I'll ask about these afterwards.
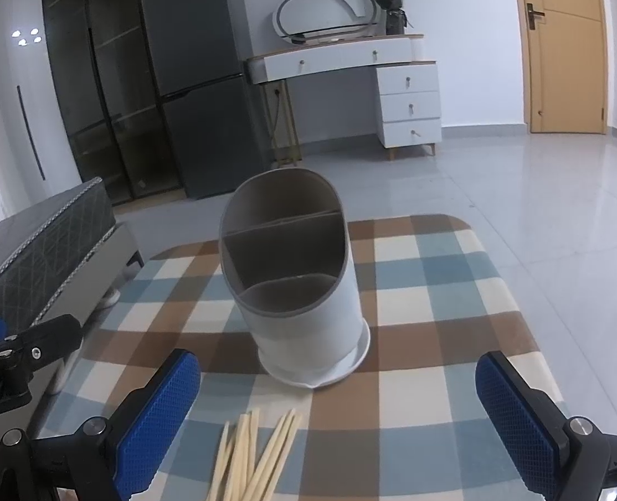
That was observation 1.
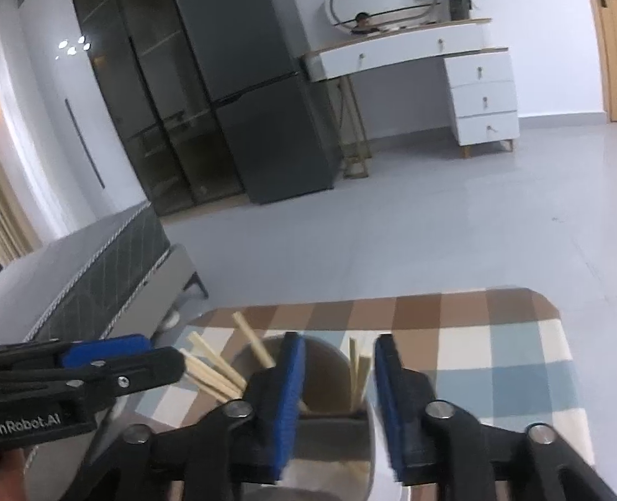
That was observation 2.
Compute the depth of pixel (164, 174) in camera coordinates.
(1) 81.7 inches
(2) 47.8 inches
1
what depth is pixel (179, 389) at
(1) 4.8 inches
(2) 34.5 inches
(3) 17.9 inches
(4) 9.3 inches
3
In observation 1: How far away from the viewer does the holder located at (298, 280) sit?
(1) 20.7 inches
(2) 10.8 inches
2
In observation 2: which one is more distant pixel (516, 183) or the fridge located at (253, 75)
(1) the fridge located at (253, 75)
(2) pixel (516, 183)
1
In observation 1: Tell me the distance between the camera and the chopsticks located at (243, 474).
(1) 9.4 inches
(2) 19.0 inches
1
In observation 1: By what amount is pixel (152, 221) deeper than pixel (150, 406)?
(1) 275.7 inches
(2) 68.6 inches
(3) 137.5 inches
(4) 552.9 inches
2
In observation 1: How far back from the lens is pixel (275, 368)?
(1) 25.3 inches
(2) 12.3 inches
2
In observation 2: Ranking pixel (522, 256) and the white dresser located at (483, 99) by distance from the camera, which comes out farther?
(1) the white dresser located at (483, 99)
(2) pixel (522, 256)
1
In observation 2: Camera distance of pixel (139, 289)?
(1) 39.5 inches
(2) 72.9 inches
1
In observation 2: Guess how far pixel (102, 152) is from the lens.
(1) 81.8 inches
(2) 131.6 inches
1
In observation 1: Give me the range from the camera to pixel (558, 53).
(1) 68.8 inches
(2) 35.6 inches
1
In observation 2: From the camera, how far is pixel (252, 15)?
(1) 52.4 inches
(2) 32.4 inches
1
